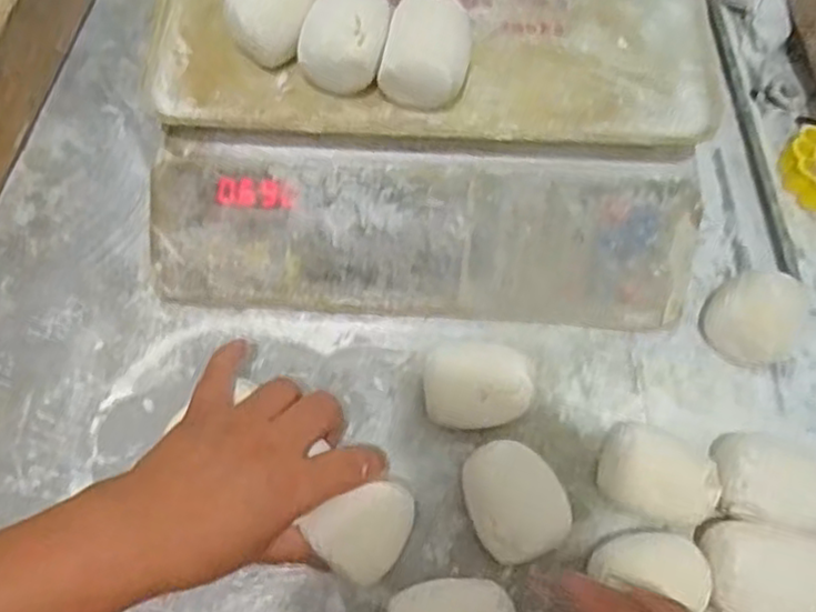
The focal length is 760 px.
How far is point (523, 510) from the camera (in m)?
0.396
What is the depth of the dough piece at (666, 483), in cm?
42.3
